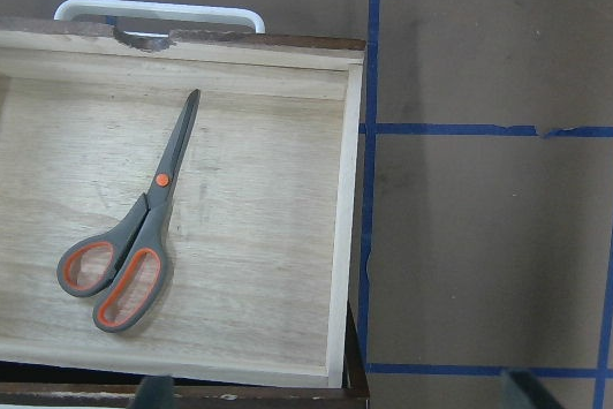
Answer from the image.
[request] What forward advance puts the fingertips level with the whole scissors at (136, 240), in millimetres?
[reply] In the gripper's forward direction, the gap from the tips to the whole scissors at (136, 240) measures 251 millimetres.
[request] What is the lateral distance, with direction, from the gripper tips to the whole scissors at (136, 240), in millimetres?
[reply] The side-to-side move that centers the gripper on the whole scissors at (136, 240) is 134 millimetres to the left.
